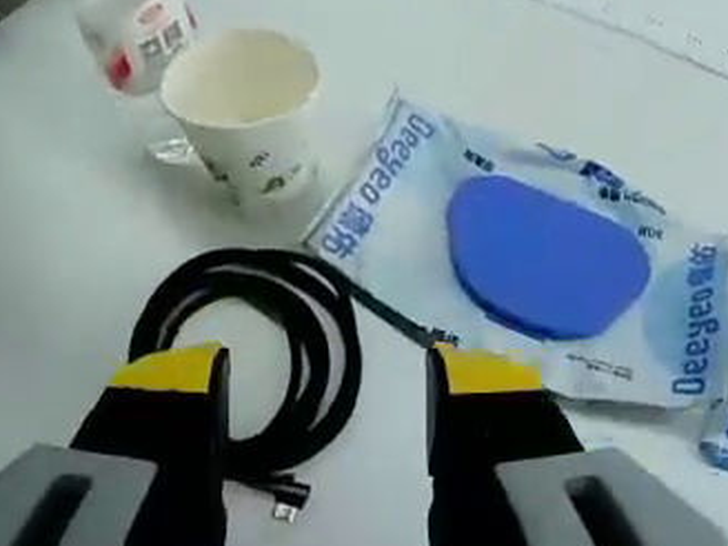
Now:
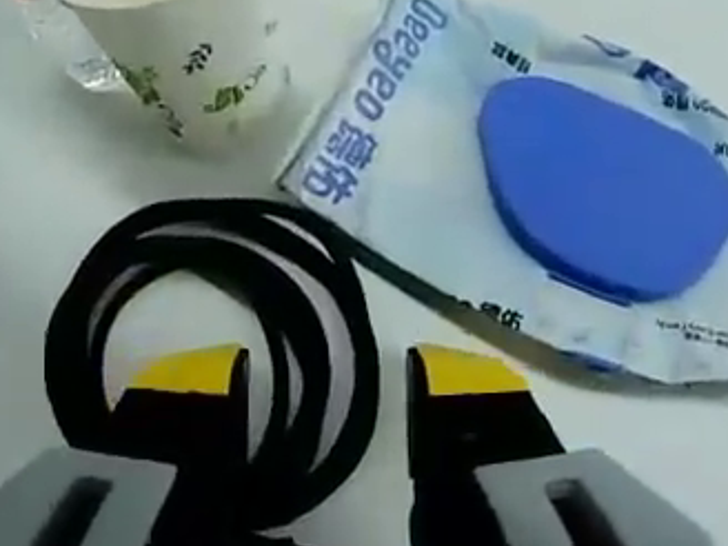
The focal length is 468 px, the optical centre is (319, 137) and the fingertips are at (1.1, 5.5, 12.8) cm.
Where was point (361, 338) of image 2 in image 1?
[351, 347]
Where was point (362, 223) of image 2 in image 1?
[359, 272]
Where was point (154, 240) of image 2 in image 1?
[213, 275]
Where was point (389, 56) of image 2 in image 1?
[387, 159]
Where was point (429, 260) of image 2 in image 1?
[402, 299]
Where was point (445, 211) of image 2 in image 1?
[417, 268]
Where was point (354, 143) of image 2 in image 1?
[357, 218]
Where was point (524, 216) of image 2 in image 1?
[473, 276]
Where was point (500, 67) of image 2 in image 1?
[470, 168]
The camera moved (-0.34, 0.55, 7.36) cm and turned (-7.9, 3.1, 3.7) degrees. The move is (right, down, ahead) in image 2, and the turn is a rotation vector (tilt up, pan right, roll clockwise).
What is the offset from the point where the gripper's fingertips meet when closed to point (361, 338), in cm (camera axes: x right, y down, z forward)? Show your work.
Same point in image 1: (351, 347)
Lens distortion: too large to triangulate
Depth by eye ≈ 12.8 cm
Right of the camera ≈ 1.2 cm
Down from the camera ≈ 5.9 cm
From the fingertips = (right, down, depth) − fingertips = (1.2, 5.9, 12.8) − (1.1, 5.5, 12.8) = (0.1, 0.4, 0.0) cm
Would closing now pinch that exact spot? yes
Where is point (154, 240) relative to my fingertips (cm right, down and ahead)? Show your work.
Same point in image 1: (213, 275)
Lens distortion: too large to triangulate
Depth by eye ≈ 15.0 cm
Right of the camera ≈ -5.6 cm
Down from the camera ≈ 3.5 cm
From the fingertips = (right, down, depth) − fingertips = (-5.6, 3.5, 15.0) − (1.1, 5.5, 12.8) = (-6.7, -2.0, 2.2) cm
Would closing now pinch that exact spot? no
